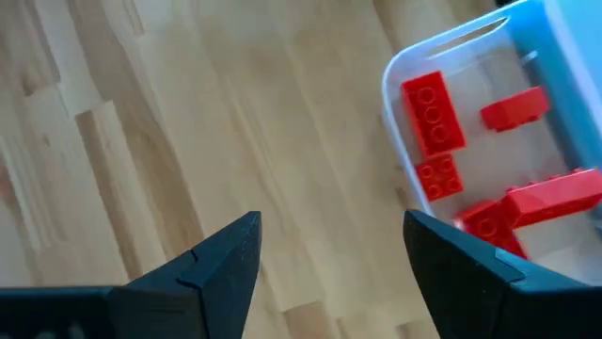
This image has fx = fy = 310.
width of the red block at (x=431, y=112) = 3.3 cm.
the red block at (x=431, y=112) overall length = 6.3 cm.
